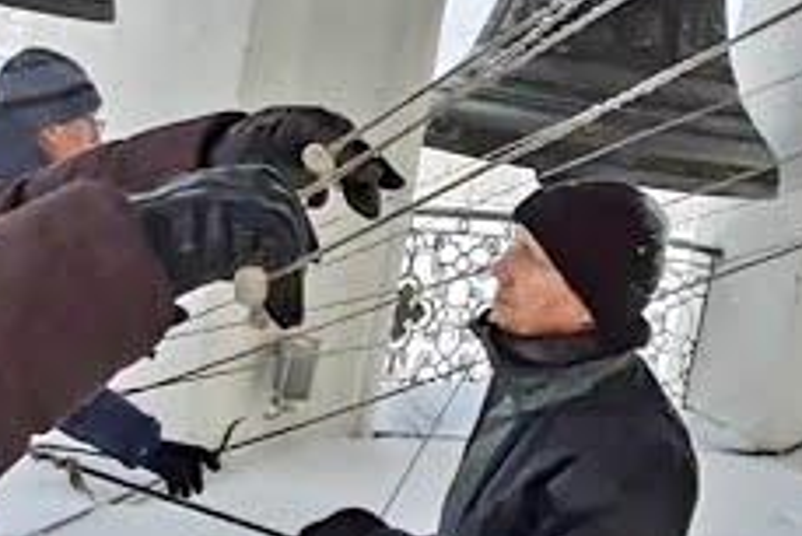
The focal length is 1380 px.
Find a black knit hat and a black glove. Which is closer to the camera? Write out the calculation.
Black knit hat: at (604, 250), depth ~ 185.7 cm
Black glove: at (299, 134), depth ~ 161.4 cm
Depths: 161.4 < 185.7
Answer: black glove
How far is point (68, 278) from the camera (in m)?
0.998
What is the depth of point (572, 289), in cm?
186.6
